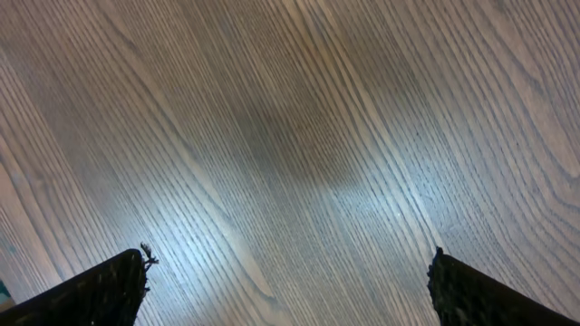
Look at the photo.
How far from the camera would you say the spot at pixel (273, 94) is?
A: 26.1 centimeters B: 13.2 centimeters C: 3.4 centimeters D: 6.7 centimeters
A
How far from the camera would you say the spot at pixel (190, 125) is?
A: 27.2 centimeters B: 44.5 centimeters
A
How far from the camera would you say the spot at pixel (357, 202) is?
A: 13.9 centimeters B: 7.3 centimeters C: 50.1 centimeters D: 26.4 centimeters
D
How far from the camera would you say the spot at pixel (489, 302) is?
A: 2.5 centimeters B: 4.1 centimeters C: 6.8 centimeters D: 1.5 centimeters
C
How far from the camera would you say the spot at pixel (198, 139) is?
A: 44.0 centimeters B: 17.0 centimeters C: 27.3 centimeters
C
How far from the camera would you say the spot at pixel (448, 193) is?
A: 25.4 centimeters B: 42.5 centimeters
A
